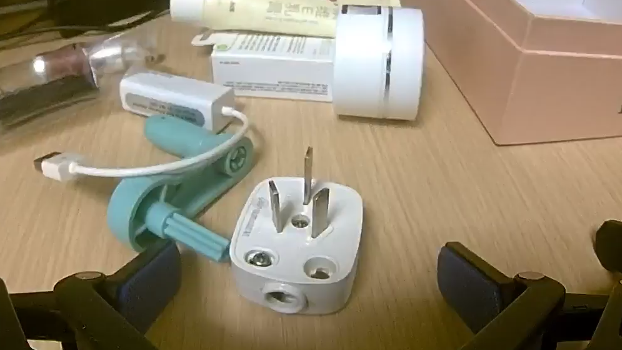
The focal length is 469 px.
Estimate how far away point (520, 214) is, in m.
0.176
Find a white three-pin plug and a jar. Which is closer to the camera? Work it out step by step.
White three-pin plug: at (299, 249), depth ~ 13.9 cm
Jar: at (381, 64), depth ~ 19.4 cm
Depths: 13.9 < 19.4
Answer: white three-pin plug
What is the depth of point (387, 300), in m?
0.148
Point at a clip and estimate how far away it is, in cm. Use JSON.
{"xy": [174, 196], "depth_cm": 16.4}
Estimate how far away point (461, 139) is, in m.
0.215
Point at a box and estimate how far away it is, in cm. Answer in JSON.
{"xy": [612, 83], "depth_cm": 19.2}
